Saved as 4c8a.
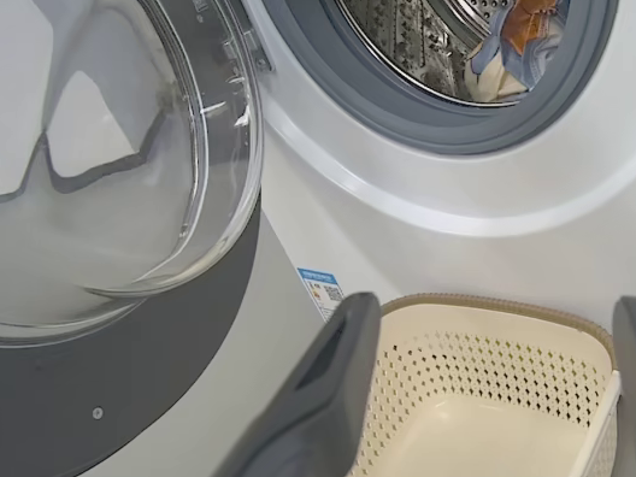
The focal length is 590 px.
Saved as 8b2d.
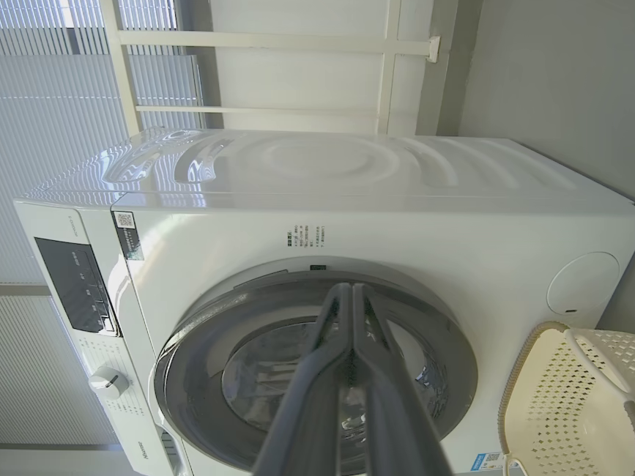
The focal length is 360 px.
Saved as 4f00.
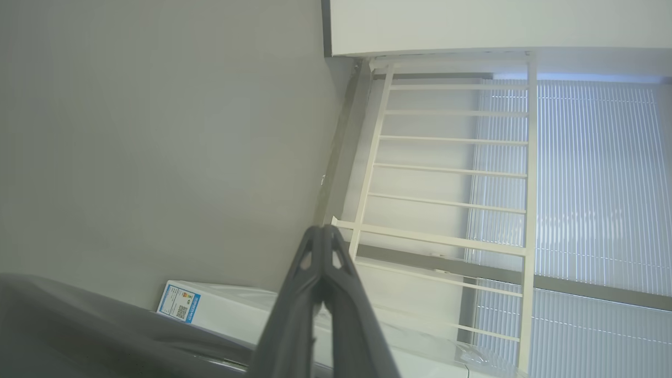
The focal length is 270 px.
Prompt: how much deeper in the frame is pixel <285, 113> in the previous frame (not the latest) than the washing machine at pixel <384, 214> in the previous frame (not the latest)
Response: 72.2 centimeters

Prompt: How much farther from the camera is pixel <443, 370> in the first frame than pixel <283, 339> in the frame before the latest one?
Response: 12.4 centimeters

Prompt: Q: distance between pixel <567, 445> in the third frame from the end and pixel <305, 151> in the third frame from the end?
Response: 38.6 centimeters

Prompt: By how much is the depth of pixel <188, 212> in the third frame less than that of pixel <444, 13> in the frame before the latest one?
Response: 35.3 centimeters

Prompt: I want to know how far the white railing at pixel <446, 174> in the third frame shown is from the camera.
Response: 125.3 centimeters

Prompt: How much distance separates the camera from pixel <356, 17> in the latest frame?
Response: 111.1 centimeters

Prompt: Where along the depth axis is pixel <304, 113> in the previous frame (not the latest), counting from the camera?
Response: 113.2 centimeters

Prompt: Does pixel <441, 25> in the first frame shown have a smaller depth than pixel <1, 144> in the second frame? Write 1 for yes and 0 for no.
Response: 1

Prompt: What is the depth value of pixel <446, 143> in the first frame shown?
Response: 50.7 centimeters

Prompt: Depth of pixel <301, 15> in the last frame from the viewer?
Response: 103.1 centimeters

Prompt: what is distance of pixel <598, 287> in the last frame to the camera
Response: 101.9 centimeters

